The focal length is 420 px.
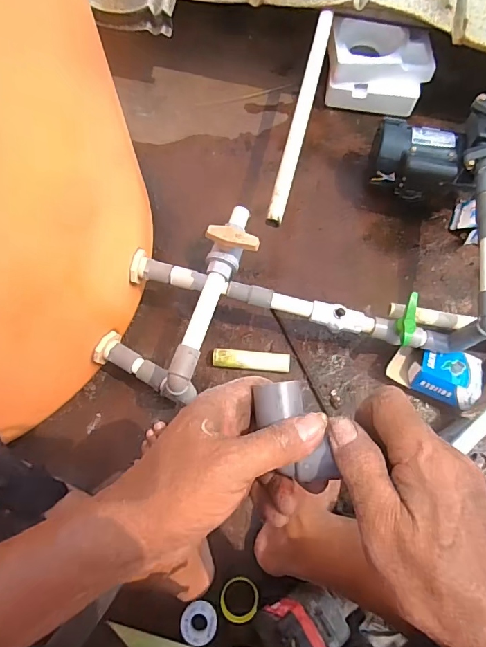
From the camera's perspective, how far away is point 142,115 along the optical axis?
95.8 centimetres

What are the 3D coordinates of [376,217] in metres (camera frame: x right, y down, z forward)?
(0.279, -0.221, 0.881)

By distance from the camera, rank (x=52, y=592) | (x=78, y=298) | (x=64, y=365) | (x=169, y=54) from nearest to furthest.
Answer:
(x=52, y=592)
(x=78, y=298)
(x=64, y=365)
(x=169, y=54)

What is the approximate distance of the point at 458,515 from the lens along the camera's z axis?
220 millimetres

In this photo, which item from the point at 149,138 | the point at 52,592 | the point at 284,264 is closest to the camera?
the point at 52,592

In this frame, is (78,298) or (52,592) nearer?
(52,592)

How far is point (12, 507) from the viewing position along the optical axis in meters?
0.364

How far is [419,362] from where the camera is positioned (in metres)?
0.732

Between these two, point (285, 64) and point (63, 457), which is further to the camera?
point (285, 64)

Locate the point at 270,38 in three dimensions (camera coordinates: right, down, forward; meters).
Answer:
(0.066, -0.687, 1.014)

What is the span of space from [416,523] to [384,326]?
51.3 cm

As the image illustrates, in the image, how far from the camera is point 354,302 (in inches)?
31.75

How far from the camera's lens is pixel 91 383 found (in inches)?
29.53

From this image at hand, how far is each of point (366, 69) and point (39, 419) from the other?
0.941 m

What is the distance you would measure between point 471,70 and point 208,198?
2.346ft

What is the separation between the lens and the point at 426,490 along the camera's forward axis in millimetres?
225

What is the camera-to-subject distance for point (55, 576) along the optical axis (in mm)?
217

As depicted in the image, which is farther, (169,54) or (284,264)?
(169,54)

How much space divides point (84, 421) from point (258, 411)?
540 millimetres

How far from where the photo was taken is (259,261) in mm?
845

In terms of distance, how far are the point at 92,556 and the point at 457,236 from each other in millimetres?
876

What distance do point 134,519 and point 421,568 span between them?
148 mm

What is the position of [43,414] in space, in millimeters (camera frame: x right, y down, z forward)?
(-317, 145, 678)
